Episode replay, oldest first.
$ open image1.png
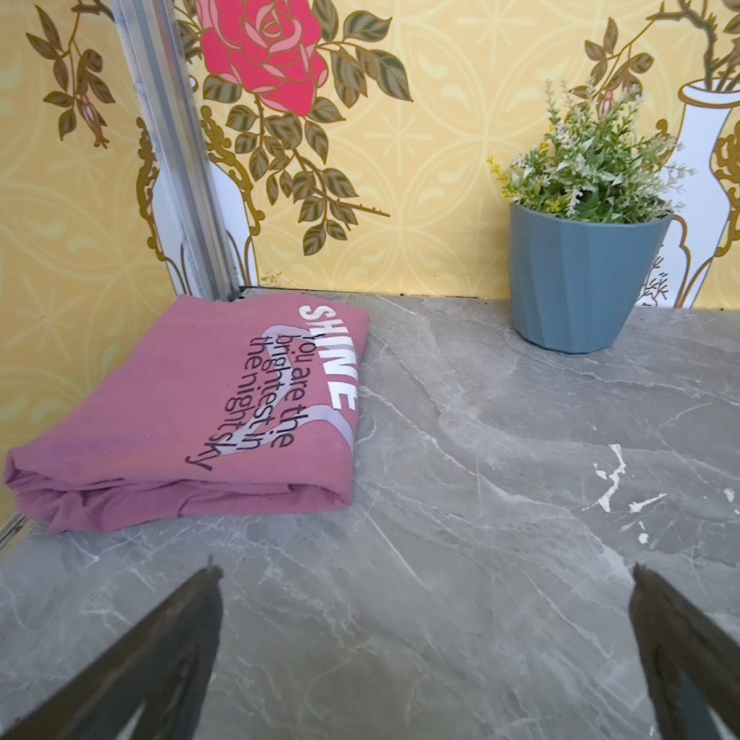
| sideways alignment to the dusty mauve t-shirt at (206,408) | left: 0.149 meters |
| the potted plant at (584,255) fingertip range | 0.297 meters |
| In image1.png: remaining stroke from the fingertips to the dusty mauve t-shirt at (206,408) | 0.183 meters |
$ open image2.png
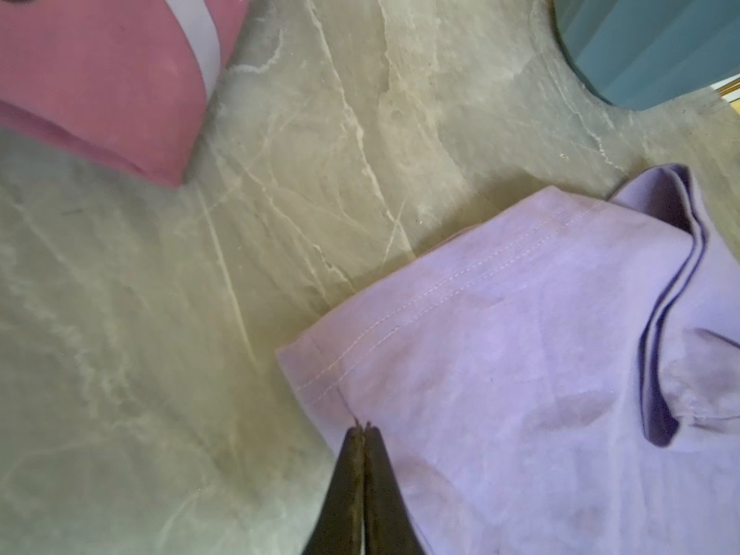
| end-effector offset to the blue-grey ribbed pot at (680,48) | right: 0.166 meters, up: 0.111 meters and forward: 0.128 meters |
